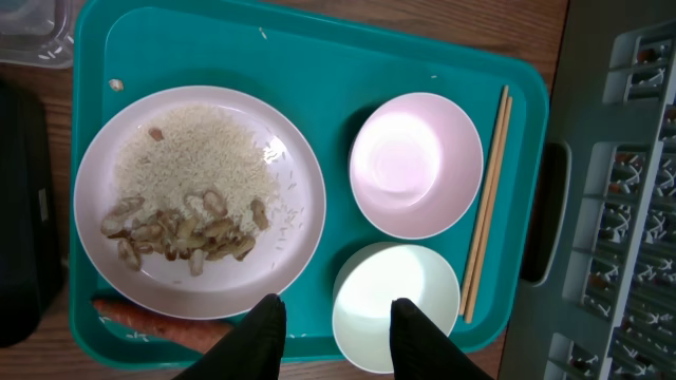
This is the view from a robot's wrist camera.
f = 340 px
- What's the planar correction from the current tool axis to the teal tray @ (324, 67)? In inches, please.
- Left by 0.5 inches, then up by 1.5 inches
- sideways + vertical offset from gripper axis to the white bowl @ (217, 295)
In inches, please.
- Left by 4.1 inches, then down by 5.5 inches
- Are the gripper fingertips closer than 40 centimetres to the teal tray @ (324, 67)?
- Yes
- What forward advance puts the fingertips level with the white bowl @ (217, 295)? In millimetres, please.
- 155 millimetres
